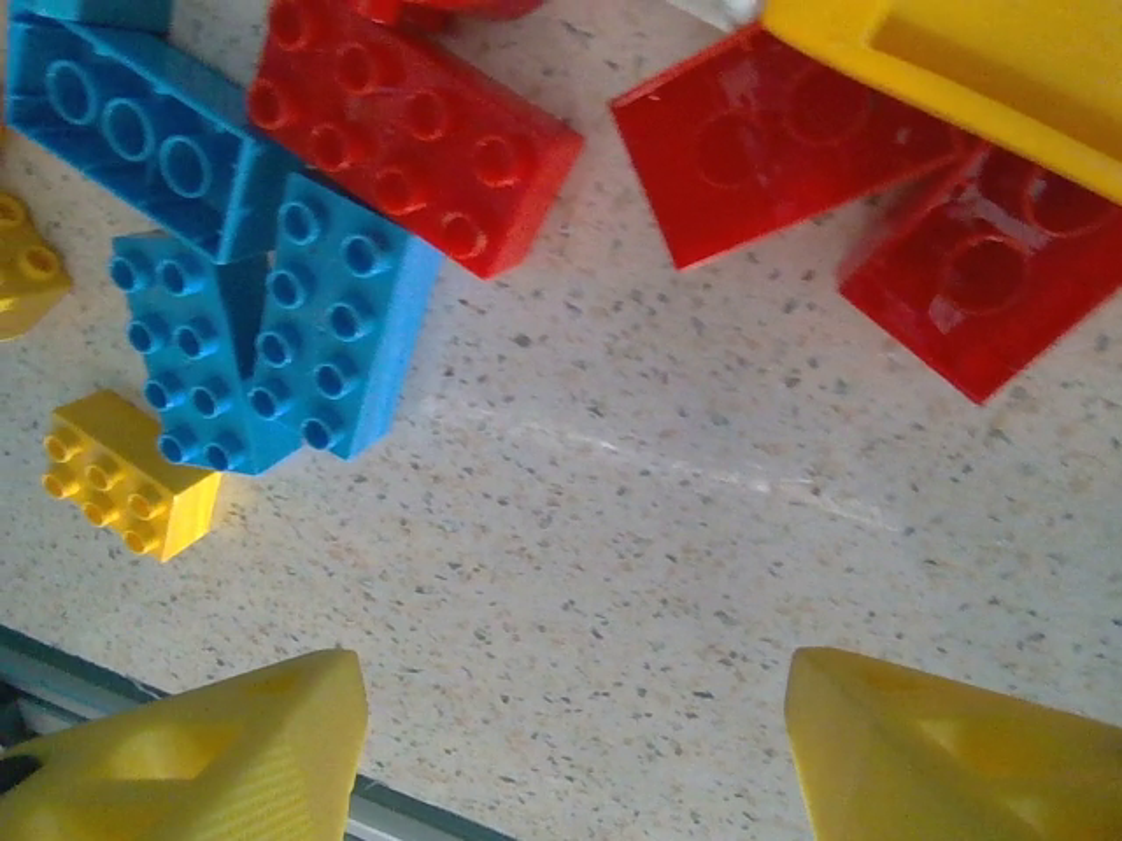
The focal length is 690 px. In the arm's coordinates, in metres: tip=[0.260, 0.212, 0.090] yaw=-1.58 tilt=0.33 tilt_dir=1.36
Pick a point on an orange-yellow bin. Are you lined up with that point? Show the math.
Orange-yellow bin: at (982, 72)
Where the gripper would land: (678, 447)
Offset right in the picture ≈ 0.042 m
Offset up in the picture ≈ 0.076 m
Picture right, in the arm's axes = (cos(yaw), sin(yaw)) = (cos(-1.58), sin(-1.58)) = (-0.009, -1.000)
Picture up, in the arm's axes = (-sin(yaw), cos(yaw)) = (1.000, -0.009)
Move = offset right * picture right + offset up * picture up = 0.042 * (-0.009, -1.000) + 0.076 * (1.000, -0.009) = (0.076, -0.043) m
Goal = tip + move = (0.260, 0.212) + (0.076, -0.043) = (0.336, 0.169) m
Distance to move = sqrt(0.076^2 + (-0.043)^2) = 0.087 m
Lined up (within 0.02 m)? 0.087 >= 0.02, so no
